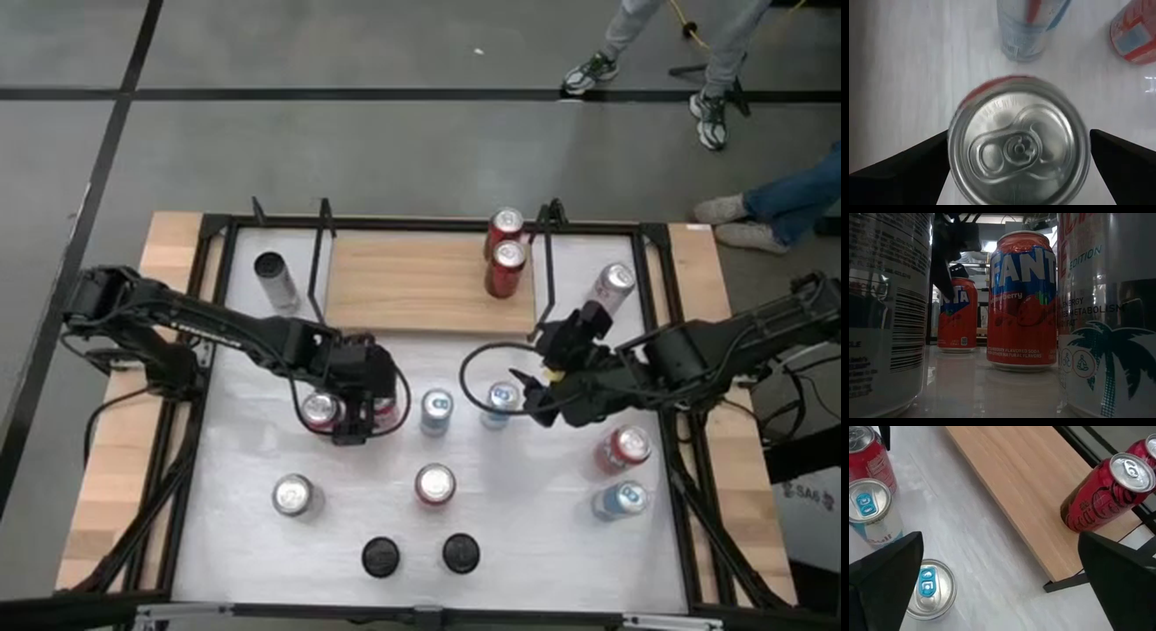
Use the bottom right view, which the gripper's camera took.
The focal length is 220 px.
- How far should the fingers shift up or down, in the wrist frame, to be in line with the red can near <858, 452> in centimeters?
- Up: 2.3 cm.
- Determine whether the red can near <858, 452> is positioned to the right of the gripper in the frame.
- No.
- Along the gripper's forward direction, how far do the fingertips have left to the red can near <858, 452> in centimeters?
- 18.4 cm.
